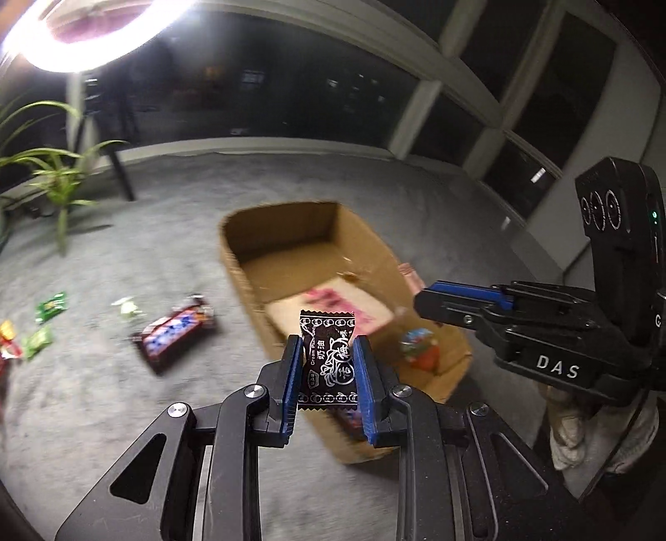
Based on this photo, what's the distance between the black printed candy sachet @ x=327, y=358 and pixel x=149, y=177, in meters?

I'd say 0.436 meters.

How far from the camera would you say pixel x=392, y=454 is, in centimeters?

That's 19.6 centimeters.

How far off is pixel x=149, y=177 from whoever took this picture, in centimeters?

Close to 34.2 centimeters.

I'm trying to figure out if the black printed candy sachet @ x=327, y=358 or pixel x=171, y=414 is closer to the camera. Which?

It's pixel x=171, y=414.

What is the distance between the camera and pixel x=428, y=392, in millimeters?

I'd estimate 234 millimeters.

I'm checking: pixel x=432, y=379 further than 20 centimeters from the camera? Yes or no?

Yes.

